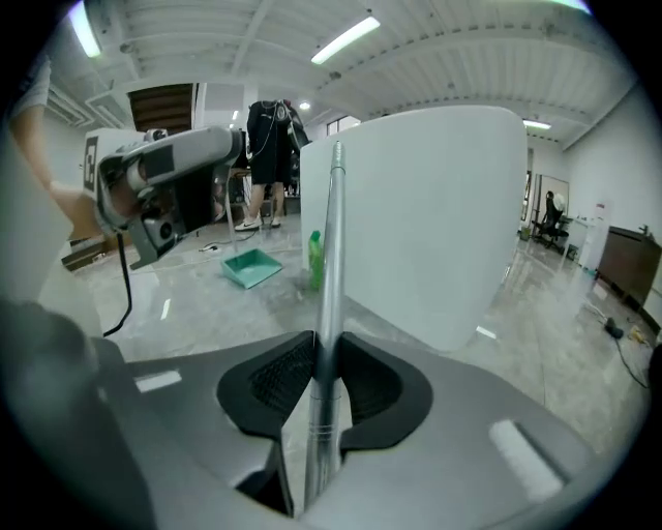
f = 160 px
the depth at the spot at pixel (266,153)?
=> 1.388m
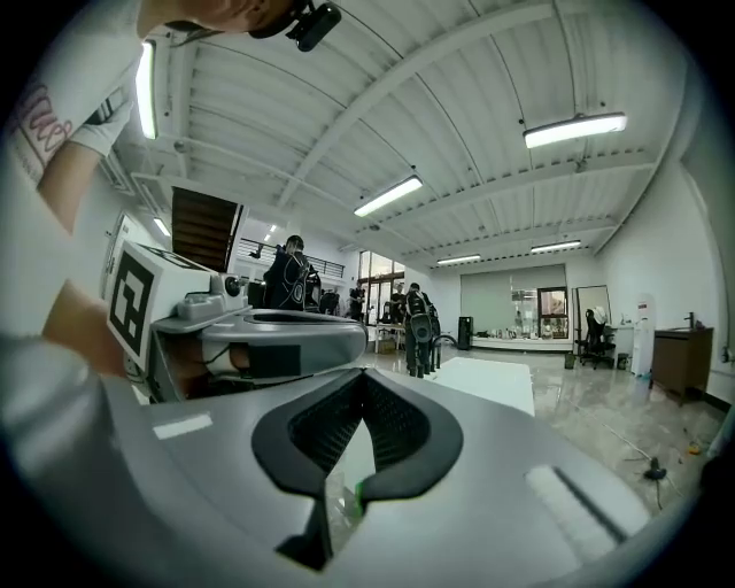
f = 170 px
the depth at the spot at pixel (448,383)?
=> 0.982m
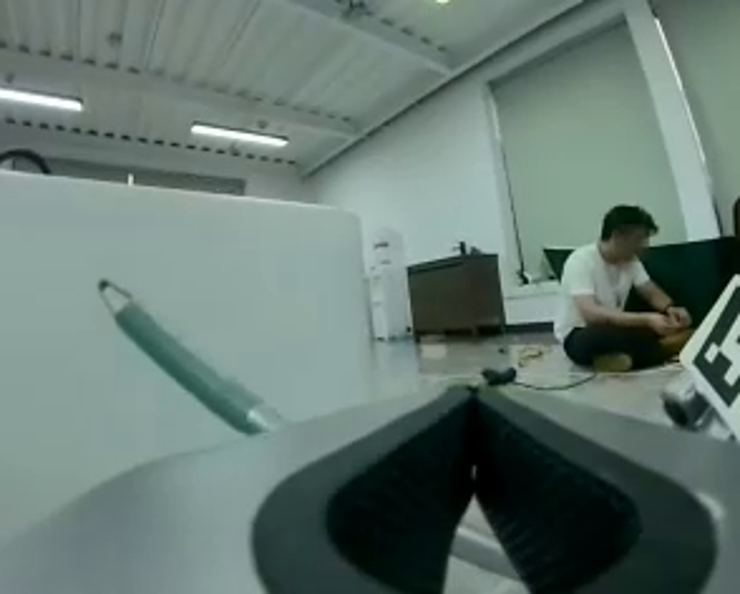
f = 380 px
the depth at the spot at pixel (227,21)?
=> 2.719m
